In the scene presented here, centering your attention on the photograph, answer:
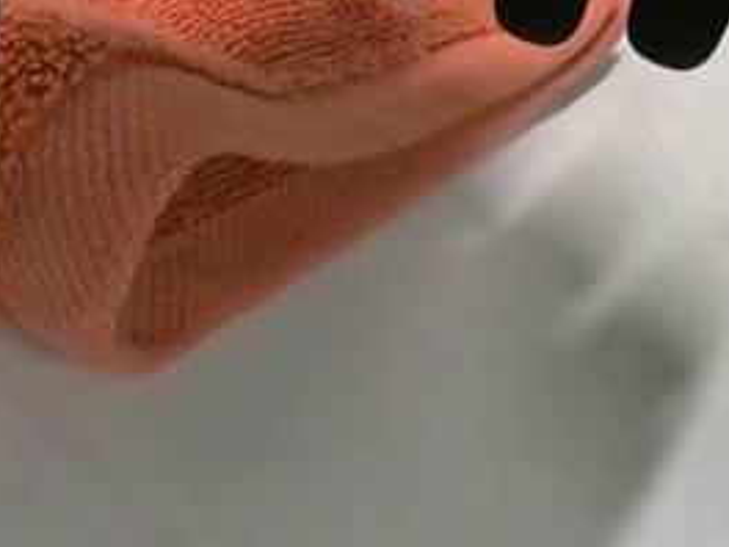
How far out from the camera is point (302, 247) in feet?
0.556

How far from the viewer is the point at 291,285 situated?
6.47 inches

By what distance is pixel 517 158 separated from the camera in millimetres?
217

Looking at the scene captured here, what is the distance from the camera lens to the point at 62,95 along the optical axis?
118 millimetres

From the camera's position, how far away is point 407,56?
206 mm
